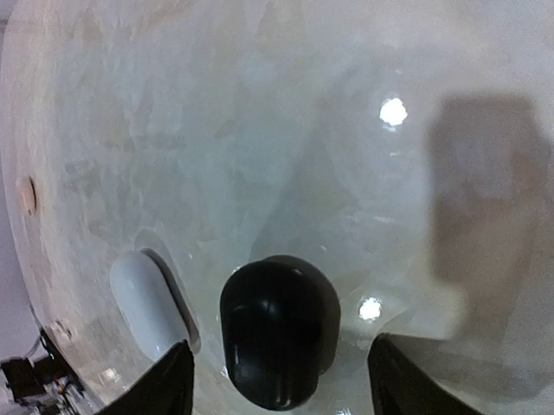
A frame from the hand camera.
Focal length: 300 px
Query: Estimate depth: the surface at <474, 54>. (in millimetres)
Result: 62
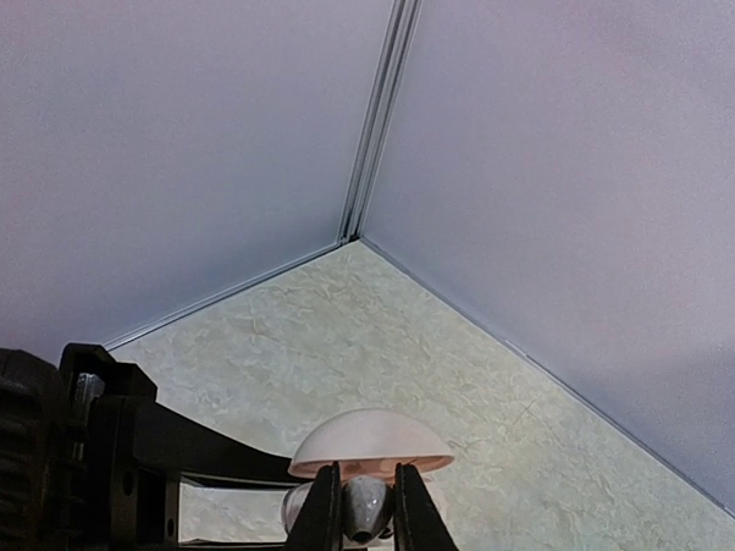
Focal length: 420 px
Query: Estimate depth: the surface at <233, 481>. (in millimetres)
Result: 115
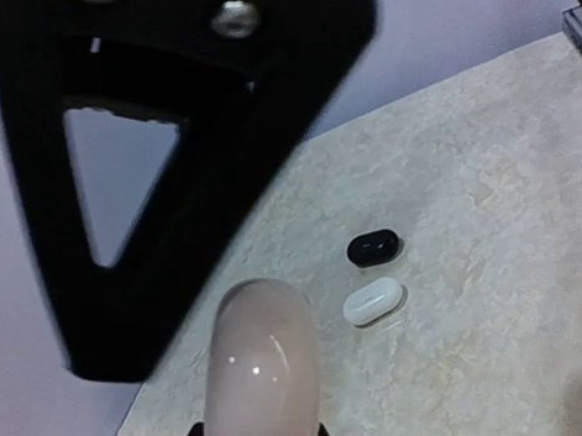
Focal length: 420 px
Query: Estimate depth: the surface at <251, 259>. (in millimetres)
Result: 678
